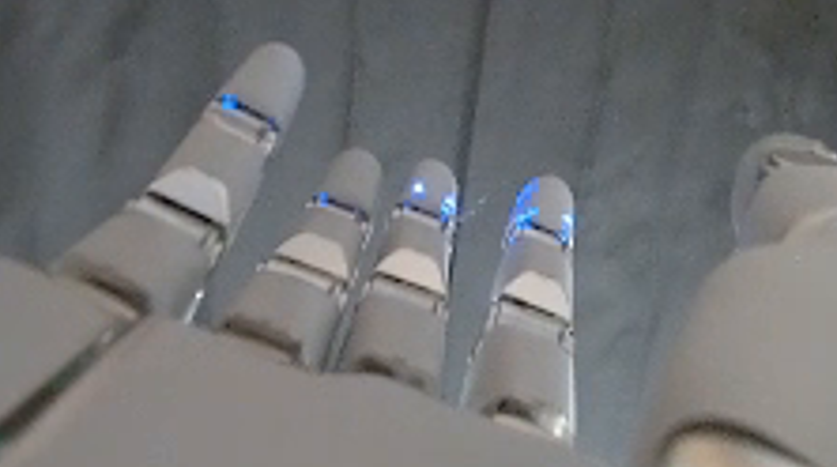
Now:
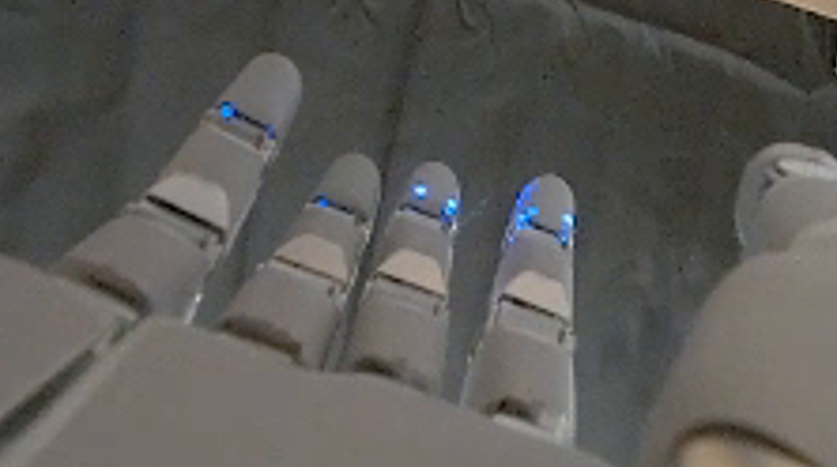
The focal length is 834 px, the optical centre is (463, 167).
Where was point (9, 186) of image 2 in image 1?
[112, 41]
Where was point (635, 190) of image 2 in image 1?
[746, 23]
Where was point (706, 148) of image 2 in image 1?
out of view
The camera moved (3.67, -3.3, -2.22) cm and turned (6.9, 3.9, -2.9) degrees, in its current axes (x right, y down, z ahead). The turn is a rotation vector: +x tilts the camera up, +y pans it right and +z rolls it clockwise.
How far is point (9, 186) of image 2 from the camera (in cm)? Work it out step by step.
In image 1: (112, 41)
Lens distortion: small, but non-square pixels can throw off triangulation
Depth ≈ 51.2 cm
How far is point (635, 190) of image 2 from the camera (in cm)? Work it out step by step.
In image 1: (746, 23)
Lens distortion: small, but non-square pixels can throw off triangulation
Depth ≈ 72.3 cm
